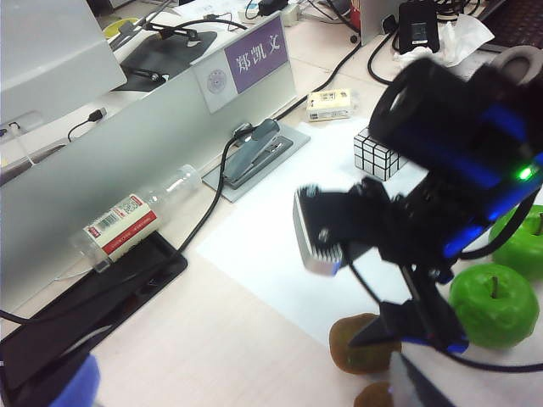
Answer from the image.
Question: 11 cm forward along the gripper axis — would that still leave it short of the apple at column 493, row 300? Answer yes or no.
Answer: Yes

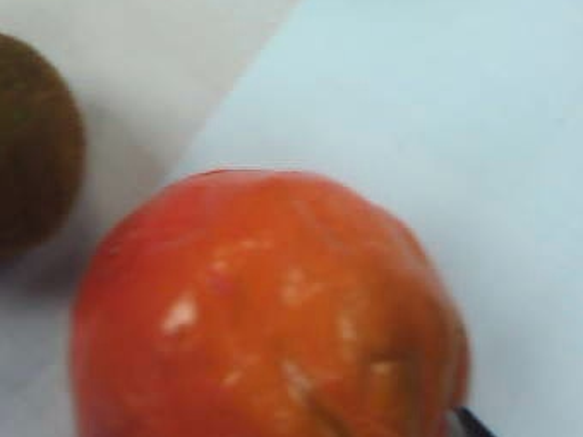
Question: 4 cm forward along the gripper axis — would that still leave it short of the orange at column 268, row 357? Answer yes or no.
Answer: No

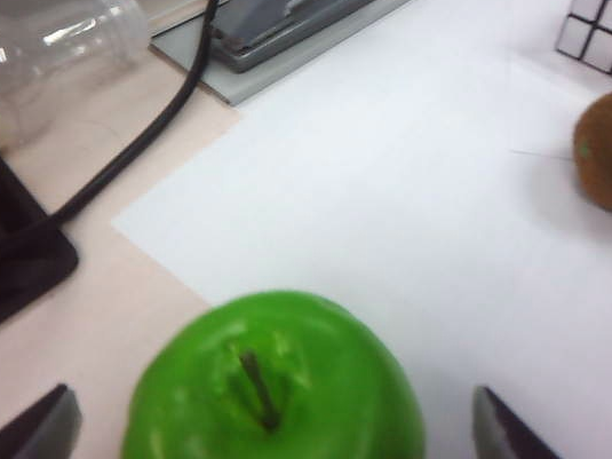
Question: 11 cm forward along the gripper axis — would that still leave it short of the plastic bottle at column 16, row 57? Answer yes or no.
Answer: Yes

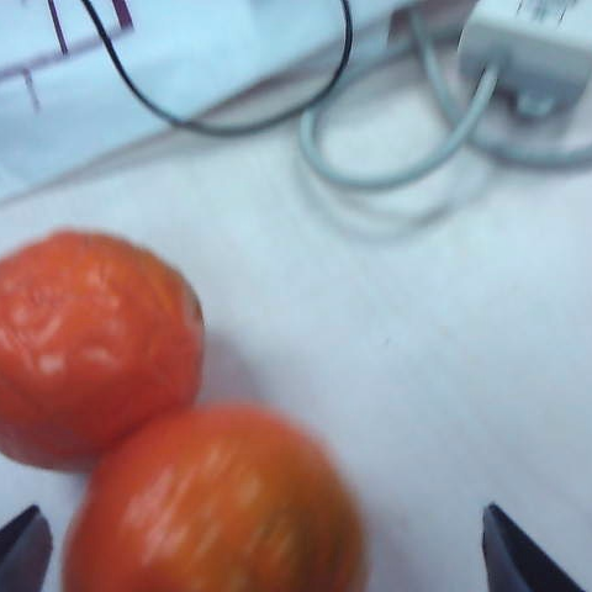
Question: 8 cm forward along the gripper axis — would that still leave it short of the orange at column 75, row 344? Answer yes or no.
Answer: No

